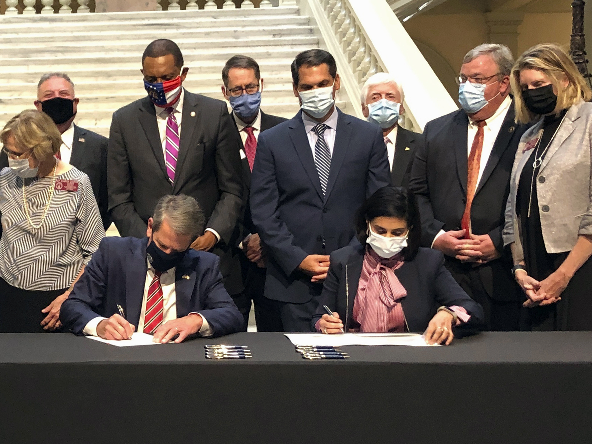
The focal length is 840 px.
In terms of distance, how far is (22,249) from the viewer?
3.73m

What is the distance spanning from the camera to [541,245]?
11.2 ft

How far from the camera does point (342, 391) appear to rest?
2.42 metres

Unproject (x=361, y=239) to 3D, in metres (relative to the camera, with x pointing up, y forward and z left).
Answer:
(-0.07, 3.29, -0.26)

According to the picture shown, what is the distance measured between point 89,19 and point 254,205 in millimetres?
6627

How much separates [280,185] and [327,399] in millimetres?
1549

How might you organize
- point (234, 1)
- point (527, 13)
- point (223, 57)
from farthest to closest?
point (527, 13) → point (234, 1) → point (223, 57)

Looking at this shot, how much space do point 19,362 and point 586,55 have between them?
31.1 feet

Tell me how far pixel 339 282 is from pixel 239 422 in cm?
101

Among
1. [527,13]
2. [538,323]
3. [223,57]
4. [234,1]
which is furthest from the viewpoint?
[527,13]

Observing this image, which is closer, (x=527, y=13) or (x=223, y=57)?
(x=223, y=57)

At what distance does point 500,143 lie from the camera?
3.75 metres

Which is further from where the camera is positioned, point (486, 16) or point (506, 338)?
point (486, 16)

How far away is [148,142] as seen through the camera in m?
3.96

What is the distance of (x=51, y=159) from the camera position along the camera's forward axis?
3.76 meters

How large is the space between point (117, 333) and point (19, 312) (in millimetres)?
1090

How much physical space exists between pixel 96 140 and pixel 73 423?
2300 mm

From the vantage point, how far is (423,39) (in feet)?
50.4

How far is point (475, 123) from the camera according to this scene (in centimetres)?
385

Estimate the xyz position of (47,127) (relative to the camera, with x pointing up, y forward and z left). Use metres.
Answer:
(0.41, 3.67, 1.08)

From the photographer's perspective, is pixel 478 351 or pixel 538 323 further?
pixel 538 323

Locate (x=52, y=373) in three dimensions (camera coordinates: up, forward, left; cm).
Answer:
(-44, 243, 70)

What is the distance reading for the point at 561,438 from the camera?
2390 mm
